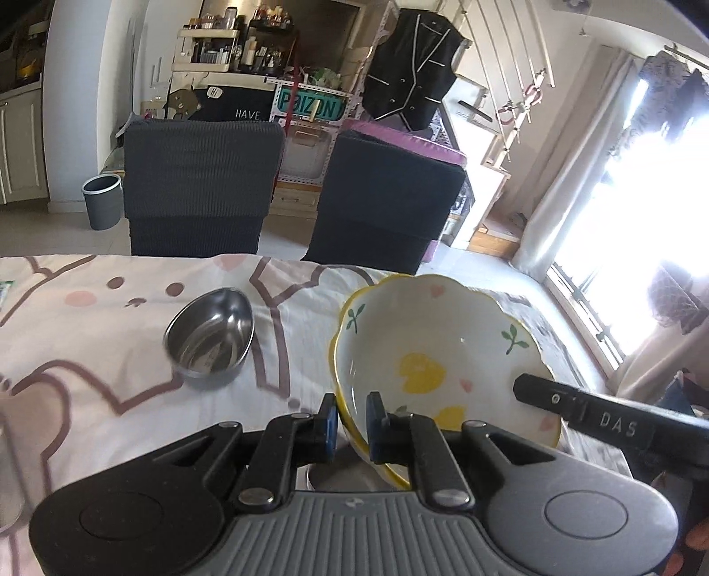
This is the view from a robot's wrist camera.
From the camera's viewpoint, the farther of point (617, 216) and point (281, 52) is point (617, 216).
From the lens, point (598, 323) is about 2.1 m away.
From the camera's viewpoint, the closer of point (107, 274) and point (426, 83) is point (107, 274).
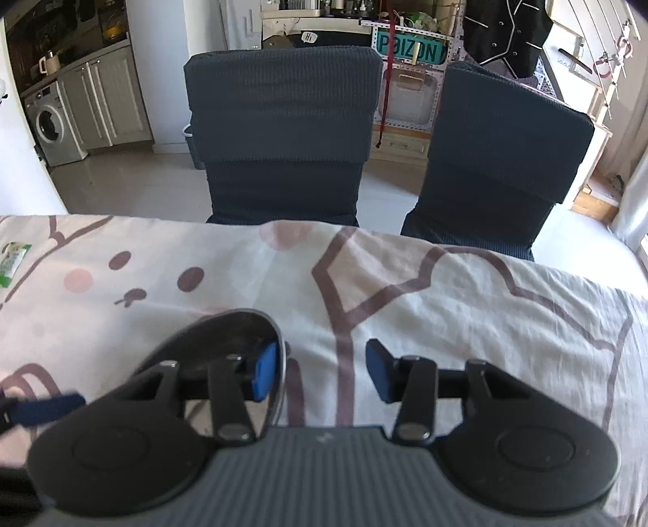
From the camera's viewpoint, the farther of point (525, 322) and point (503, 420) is point (525, 322).
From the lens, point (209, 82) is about 0.5 m away.
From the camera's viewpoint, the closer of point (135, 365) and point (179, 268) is point (135, 365).
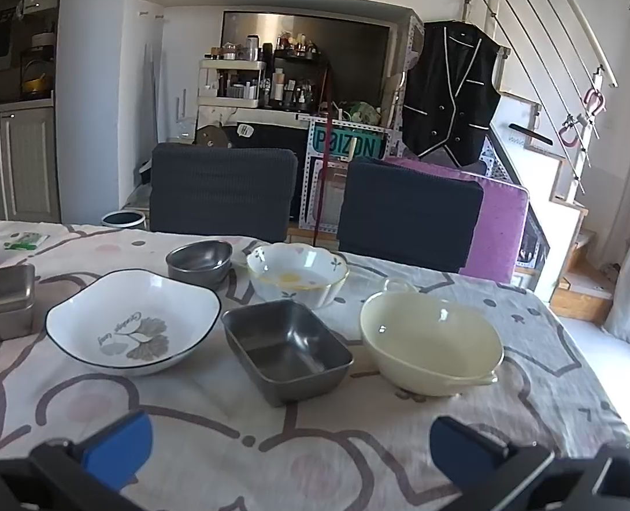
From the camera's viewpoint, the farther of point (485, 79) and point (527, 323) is point (485, 79).
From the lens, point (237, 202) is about 1.1 m away.
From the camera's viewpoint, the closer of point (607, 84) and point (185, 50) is point (607, 84).
